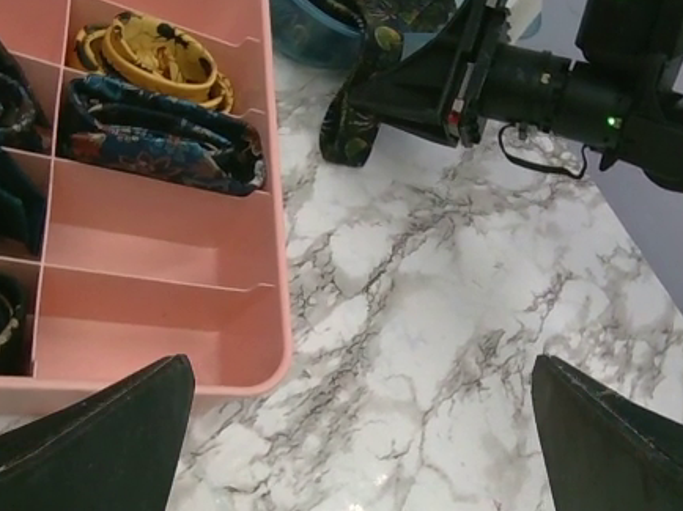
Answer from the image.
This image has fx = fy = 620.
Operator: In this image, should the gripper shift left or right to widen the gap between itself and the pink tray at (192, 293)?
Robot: Right.
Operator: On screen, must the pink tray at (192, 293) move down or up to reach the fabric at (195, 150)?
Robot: Up.
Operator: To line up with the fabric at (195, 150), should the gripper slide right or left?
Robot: Left.
